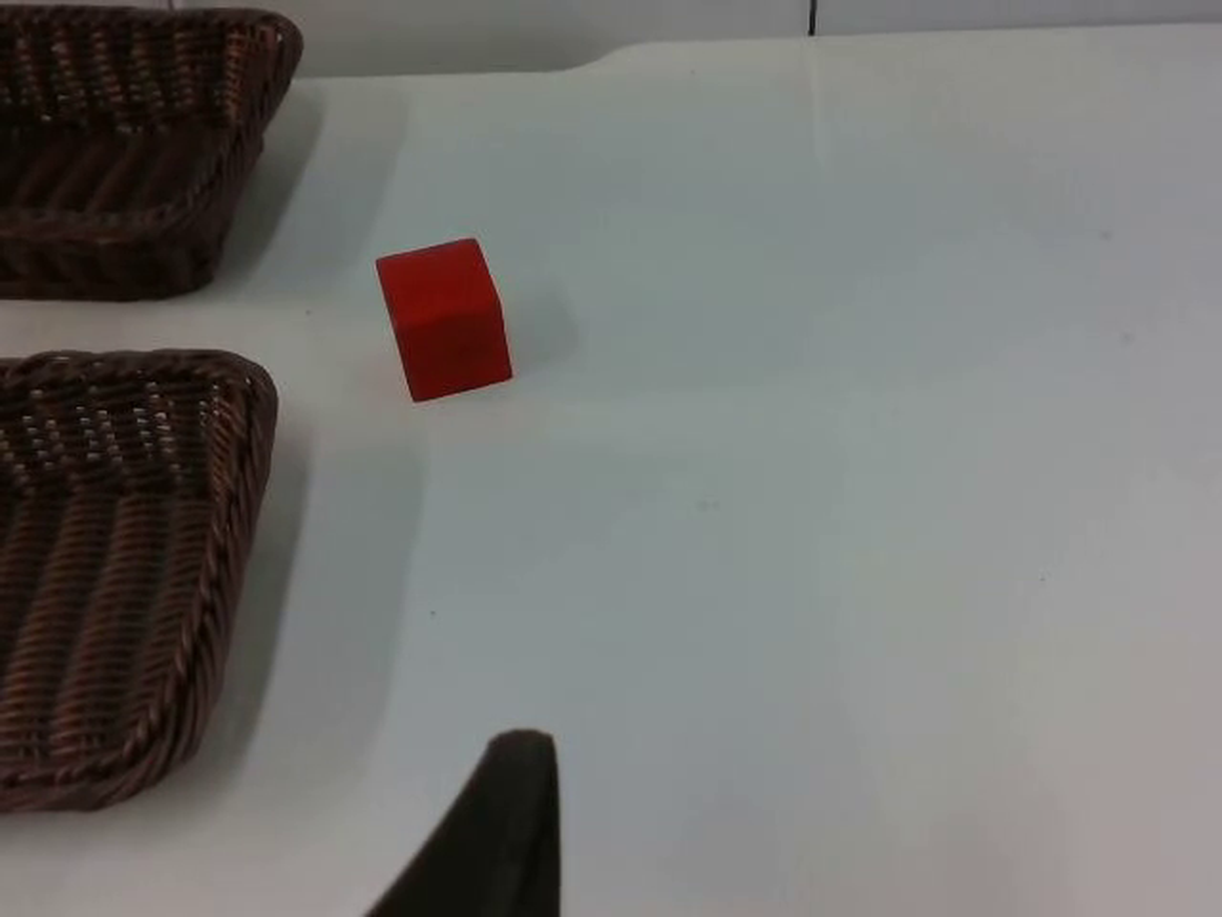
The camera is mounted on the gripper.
How broad is the red cube?
=> 49 mm
Distance of the red cube from the lens?
=> 513 mm
